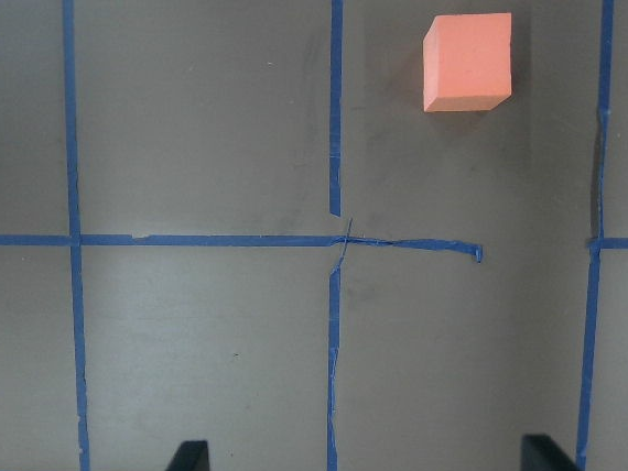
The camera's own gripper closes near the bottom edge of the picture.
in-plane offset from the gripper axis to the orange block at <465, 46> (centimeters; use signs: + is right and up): [9, 20]
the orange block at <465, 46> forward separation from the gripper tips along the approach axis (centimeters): 25
